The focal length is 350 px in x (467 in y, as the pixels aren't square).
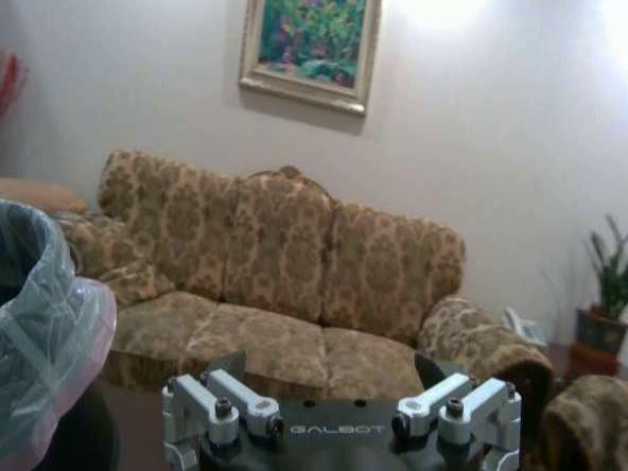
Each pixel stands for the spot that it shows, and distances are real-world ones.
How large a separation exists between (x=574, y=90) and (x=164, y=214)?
2.483 metres

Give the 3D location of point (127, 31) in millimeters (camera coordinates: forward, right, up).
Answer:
(2088, -1122, 923)

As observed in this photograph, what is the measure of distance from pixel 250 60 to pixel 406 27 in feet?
3.117

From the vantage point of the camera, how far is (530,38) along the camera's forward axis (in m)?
2.119

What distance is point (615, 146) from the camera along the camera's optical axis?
7.183ft

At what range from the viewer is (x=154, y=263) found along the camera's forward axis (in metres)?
1.817

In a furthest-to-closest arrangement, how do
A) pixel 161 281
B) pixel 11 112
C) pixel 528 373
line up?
pixel 11 112 → pixel 161 281 → pixel 528 373

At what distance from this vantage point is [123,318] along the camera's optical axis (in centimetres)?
134.5

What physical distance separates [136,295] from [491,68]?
2.189m

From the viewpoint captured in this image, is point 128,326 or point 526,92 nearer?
point 128,326

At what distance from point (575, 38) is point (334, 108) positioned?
1480 mm

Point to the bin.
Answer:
(19,338)

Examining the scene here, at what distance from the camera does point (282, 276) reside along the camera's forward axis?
6.101ft

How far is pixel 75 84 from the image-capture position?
210.6 cm

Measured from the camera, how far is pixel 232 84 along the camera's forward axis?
2128 millimetres

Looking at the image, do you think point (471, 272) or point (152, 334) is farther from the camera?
point (471, 272)

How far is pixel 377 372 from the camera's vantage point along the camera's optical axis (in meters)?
1.423

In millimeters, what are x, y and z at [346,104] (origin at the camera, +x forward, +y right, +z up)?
(2131, 197, 597)
